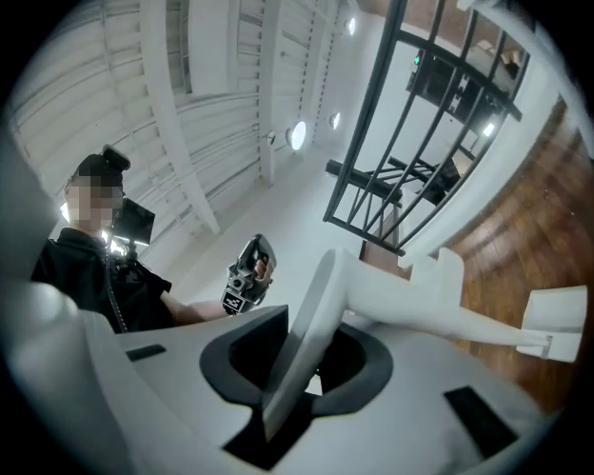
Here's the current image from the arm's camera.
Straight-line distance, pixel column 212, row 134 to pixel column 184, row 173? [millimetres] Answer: 841 millimetres
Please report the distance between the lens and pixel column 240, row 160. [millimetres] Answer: 2526 millimetres
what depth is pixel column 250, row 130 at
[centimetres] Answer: 231.8 centimetres
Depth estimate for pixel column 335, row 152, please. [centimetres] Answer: 462.1 centimetres
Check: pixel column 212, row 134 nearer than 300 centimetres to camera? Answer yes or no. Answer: yes
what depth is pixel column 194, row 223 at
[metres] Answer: 2.239 metres
